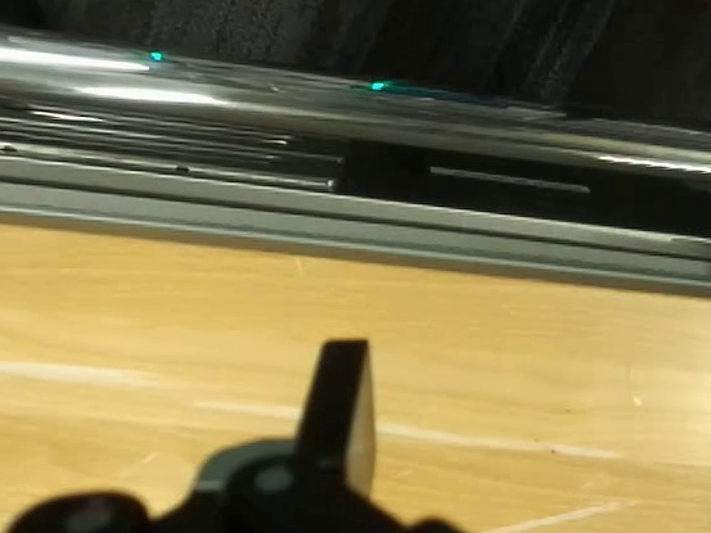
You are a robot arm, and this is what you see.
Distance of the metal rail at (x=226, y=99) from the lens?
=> 37.7 centimeters.
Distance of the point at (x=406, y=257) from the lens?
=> 36.0 centimeters.
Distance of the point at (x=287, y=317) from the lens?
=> 36.5 centimeters.
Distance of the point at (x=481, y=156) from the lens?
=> 40.6 centimeters.
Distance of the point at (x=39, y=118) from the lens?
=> 41.0 centimeters.
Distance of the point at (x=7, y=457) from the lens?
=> 38.4 centimeters.
